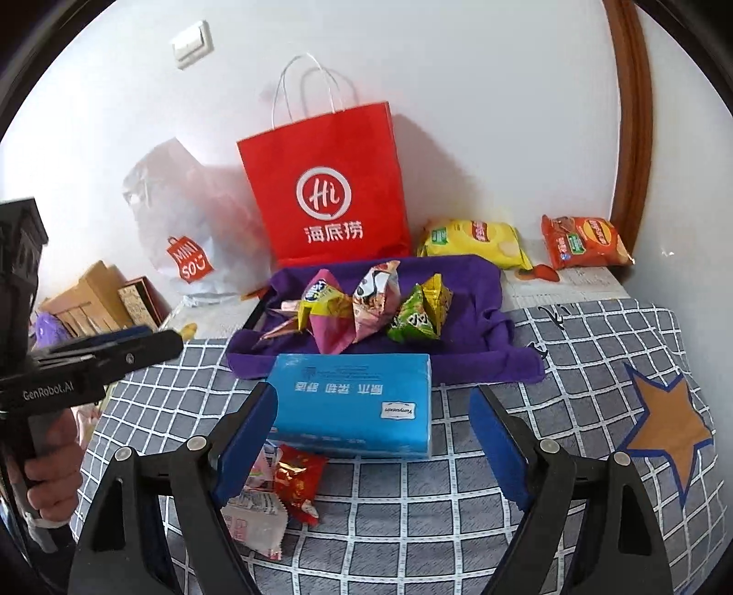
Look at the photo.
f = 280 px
I want to know how far pixel x=473, y=225 is from the camera. [cm] -> approx. 45.5 cm
How far is pixel x=376, y=218 from where the picture was taken in cm? -> approx. 39.8 cm
how far away is pixel x=178, y=246 from the camera in this shot
[cm] -> approx. 40.8 cm
So which is further, pixel x=492, y=343 or pixel x=269, y=143? -> pixel x=269, y=143
